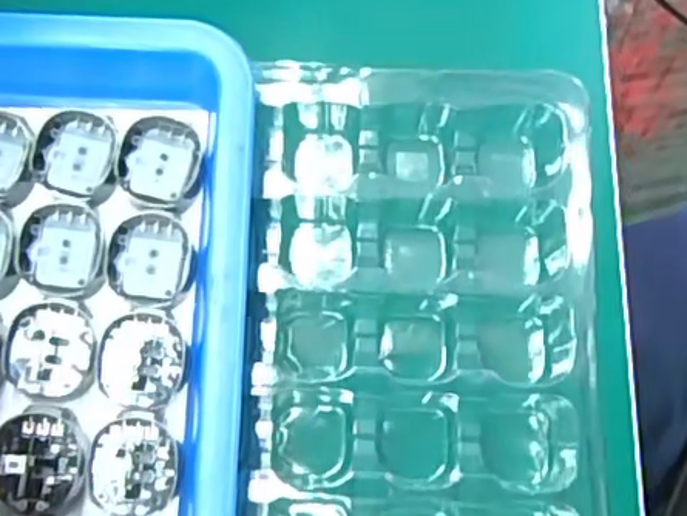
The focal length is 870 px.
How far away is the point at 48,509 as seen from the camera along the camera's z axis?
241 mm

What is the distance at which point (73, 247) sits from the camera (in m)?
0.260

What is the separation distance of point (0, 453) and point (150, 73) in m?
0.125

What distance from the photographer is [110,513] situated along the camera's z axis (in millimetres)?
239

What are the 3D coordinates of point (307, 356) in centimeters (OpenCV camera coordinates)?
(-1.2, 3.3, 29.0)

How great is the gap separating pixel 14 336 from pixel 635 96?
0.541 metres

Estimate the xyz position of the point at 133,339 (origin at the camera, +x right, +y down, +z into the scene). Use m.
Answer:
(-0.061, 0.023, 0.251)

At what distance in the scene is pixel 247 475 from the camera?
25.5cm

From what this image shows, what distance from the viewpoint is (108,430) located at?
0.800 feet

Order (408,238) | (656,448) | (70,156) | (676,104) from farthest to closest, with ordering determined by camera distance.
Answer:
(676,104), (656,448), (408,238), (70,156)

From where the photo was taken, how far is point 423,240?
0.299 metres

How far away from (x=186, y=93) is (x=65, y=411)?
10.6cm

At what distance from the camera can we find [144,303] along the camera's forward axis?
256mm

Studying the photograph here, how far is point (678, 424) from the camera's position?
35.8 centimetres

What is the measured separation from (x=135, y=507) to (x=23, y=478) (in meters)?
0.032

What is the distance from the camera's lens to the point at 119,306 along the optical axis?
0.255 meters

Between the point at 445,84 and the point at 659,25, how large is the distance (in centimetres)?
32.7

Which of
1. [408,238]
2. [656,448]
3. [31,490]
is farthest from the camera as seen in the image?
[656,448]

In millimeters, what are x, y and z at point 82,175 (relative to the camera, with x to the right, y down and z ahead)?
(-80, -25, 266)

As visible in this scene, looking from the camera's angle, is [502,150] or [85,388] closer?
[85,388]

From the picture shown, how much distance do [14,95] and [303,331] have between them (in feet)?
0.395

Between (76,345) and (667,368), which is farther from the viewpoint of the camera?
(667,368)

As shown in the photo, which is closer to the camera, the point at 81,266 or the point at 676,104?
the point at 81,266
